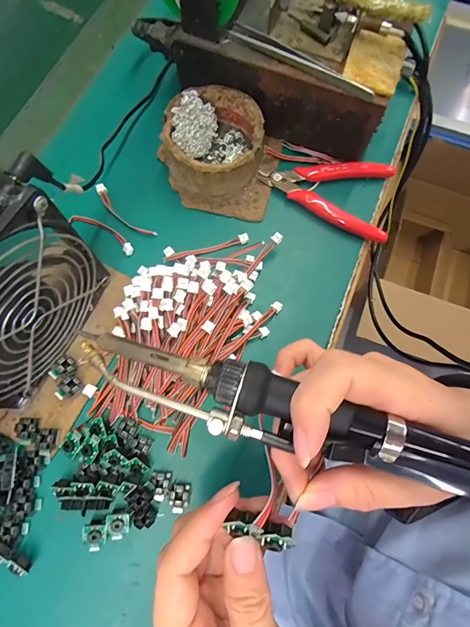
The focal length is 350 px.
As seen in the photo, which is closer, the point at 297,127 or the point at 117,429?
the point at 117,429

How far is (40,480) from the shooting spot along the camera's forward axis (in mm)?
245

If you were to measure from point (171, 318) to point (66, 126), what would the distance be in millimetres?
242

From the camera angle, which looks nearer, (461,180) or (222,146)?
(222,146)

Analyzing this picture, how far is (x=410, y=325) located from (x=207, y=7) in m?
0.83

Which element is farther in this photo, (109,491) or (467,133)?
(467,133)

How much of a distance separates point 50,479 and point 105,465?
0.135 feet

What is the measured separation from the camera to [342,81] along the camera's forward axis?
0.853 feet

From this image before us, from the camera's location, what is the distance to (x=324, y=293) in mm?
294

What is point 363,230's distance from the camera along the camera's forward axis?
30.1cm

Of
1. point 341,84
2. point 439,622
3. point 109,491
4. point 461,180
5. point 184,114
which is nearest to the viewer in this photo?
point 439,622

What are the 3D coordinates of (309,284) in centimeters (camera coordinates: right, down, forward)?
(6.4, -2.5, 29.6)

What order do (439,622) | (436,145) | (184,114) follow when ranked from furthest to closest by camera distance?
1. (436,145)
2. (184,114)
3. (439,622)

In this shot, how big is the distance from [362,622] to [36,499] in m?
0.23

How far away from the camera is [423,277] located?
131.4 centimetres

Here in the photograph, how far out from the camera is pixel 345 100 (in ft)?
0.88

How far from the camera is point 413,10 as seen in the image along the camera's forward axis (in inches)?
9.66

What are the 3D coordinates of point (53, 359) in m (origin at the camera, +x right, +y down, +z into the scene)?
(-0.134, 0.034, 0.256)

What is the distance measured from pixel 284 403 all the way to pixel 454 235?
1214 mm

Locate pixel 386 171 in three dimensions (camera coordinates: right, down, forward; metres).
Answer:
(0.139, -0.131, 0.319)

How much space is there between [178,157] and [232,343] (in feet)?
0.50

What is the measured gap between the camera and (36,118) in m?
0.34

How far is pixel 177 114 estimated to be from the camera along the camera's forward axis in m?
0.29
